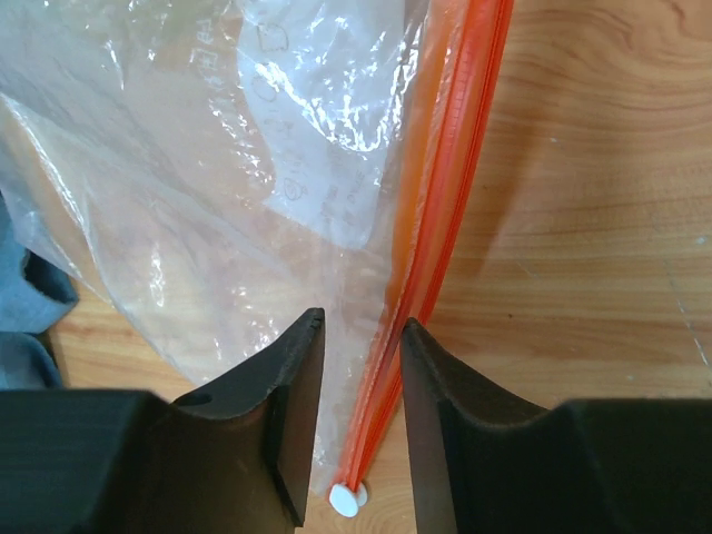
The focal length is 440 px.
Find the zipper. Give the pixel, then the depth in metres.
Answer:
(441,186), 0.149 metres

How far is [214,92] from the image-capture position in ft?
0.66

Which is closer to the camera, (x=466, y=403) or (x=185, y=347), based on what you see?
(x=466, y=403)

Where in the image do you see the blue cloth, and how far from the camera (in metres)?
(22, 323), 0.314 metres

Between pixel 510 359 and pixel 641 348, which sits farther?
pixel 510 359

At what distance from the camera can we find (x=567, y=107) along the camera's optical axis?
0.428ft

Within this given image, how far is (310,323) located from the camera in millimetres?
132

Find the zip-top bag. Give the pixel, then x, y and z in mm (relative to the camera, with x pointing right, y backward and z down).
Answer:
[223, 167], at (-67, -207, -49)

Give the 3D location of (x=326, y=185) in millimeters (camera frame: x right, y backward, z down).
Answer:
(-15, -176, -35)

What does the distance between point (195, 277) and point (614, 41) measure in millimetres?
211

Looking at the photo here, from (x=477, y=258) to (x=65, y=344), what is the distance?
335 millimetres

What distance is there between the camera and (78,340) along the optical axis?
324mm

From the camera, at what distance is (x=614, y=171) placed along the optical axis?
12.6 cm

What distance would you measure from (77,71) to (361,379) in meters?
0.24

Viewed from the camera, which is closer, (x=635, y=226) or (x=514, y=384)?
(x=635, y=226)

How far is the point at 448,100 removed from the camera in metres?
0.14

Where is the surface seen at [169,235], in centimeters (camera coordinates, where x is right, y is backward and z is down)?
(-10.9, -24.3, -2.0)

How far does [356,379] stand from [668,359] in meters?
0.11

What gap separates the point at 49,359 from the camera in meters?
0.34

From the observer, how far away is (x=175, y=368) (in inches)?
10.20
